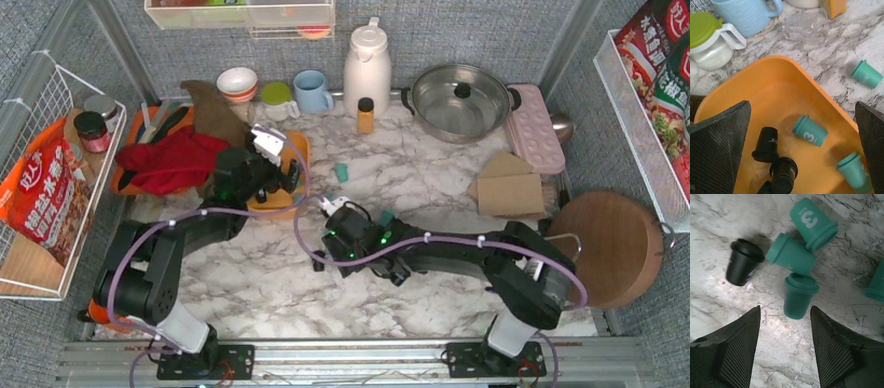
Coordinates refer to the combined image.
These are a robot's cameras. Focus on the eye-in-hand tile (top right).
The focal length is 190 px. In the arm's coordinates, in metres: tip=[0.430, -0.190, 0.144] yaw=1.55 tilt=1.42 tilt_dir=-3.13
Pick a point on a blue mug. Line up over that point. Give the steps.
Blue mug: at (743, 9)
Spot straight below the gripper: (812, 138)
Error right in the image ≈ -0.120 m
Error up in the image ≈ 0.229 m
Image right, in the arm's axes = (cos(yaw), sin(yaw)) = (cos(1.55), sin(1.55)) = (0.021, 1.000)
Image up, in the arm's axes = (-sin(yaw), cos(yaw)) = (-1.000, 0.021)
Move = error right · image right + error up · image up = -0.120 · (0.021, 1.000) + 0.229 · (-1.000, 0.021) = (-0.232, -0.115) m
New position = tip + move = (0.430, -0.190) + (-0.232, -0.115) = (0.198, -0.305) m
Distance to move = √((-0.232)² + (-0.115)²) = 0.259 m
Lined up to begin with (within 0.02 m)? 0.259 ≥ 0.02, so no
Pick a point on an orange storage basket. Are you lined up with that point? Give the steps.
Orange storage basket: at (771, 65)
Spot straight below the gripper: (812, 138)
Error right in the image ≈ -0.059 m
Error up in the image ≈ 0.108 m
Image right, in the arm's axes = (cos(yaw), sin(yaw)) = (cos(1.55), sin(1.55)) = (0.021, 1.000)
Image up, in the arm's axes = (-sin(yaw), cos(yaw)) = (-1.000, 0.021)
Move = error right · image right + error up · image up = -0.059 · (0.021, 1.000) + 0.108 · (-1.000, 0.021) = (-0.109, -0.057) m
New position = tip + move = (0.430, -0.190) + (-0.109, -0.057) = (0.321, -0.247) m
Distance to move = √((-0.109)² + (-0.057)²) = 0.123 m
Lined up (within 0.02 m)? 0.123 ≥ 0.02, so no
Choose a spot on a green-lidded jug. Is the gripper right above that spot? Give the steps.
Green-lidded jug: at (700, 39)
Spot straight below the gripper: (812, 138)
Error right in the image ≈ -0.178 m
Error up in the image ≈ 0.155 m
Image right, in the arm's axes = (cos(yaw), sin(yaw)) = (cos(1.55), sin(1.55)) = (0.021, 1.000)
Image up, in the arm's axes = (-sin(yaw), cos(yaw)) = (-1.000, 0.021)
Move = error right · image right + error up · image up = -0.178 · (0.021, 1.000) + 0.155 · (-1.000, 0.021) = (-0.159, -0.175) m
New position = tip + move = (0.430, -0.190) + (-0.159, -0.175) = (0.271, -0.365) m
Distance to move = √((-0.159)² + (-0.175)²) = 0.236 m
Lined up (within 0.02 m)? 0.236 ≥ 0.02, so no
